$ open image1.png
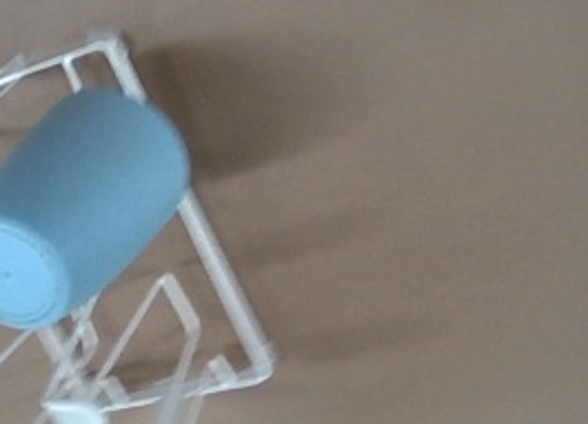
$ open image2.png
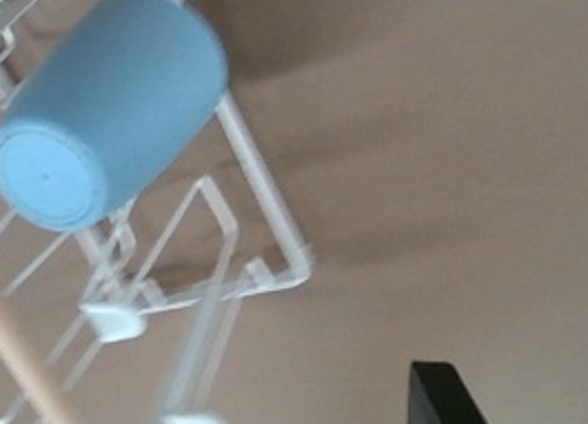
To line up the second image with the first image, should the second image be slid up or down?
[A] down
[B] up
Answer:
[A] down
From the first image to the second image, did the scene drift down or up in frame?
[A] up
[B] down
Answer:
[A] up
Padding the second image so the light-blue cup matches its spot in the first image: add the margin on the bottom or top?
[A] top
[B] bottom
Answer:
[A] top
